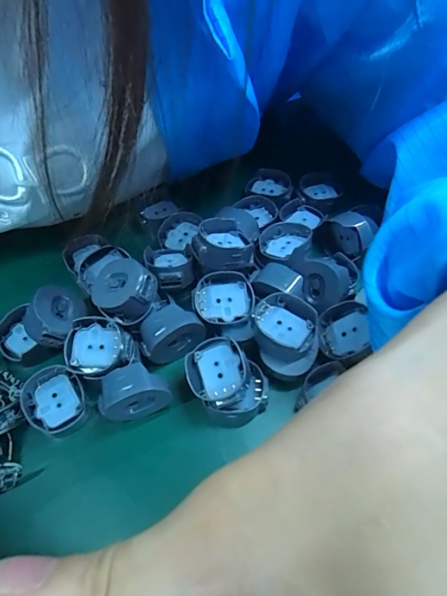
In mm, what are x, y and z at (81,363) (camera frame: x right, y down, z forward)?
(-62, 29, 173)

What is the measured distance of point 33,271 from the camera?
22.5cm

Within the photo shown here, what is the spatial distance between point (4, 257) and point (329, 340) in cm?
18.6

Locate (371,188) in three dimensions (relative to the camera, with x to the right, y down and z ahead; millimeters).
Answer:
(87, -65, 231)

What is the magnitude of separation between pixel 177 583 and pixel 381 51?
207 millimetres

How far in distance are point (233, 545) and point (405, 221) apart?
0.307 ft

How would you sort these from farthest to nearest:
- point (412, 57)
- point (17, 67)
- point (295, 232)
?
point (295, 232)
point (412, 57)
point (17, 67)

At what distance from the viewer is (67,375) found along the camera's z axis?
178 mm

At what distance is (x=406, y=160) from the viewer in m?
0.182

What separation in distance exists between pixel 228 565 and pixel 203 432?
4.07 inches

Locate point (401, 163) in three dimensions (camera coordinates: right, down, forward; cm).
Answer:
(8.3, -6.3, 18.4)

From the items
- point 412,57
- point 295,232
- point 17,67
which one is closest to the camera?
point 17,67

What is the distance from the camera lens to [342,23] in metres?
0.174

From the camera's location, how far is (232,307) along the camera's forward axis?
0.185 meters

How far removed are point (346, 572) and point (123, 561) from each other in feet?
0.146

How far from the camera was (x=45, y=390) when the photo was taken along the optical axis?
17.5 centimetres

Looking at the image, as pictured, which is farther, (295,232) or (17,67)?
(295,232)

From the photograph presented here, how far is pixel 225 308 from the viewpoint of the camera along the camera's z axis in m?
0.185

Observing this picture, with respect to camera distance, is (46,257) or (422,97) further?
(46,257)

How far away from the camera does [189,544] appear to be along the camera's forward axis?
7.5 cm

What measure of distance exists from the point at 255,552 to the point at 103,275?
14.1 cm

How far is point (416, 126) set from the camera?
17.9 cm
